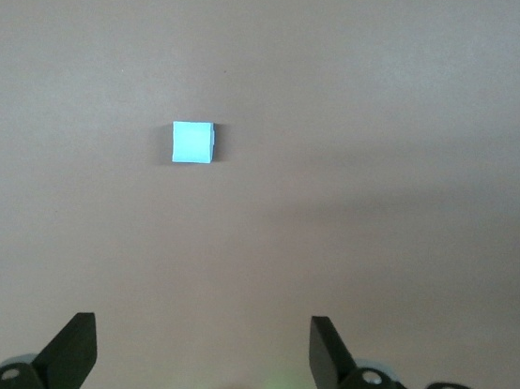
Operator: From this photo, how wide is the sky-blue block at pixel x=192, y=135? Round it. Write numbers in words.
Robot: Six centimetres
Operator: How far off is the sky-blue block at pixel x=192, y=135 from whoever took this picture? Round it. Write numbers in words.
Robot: Fifty-five centimetres
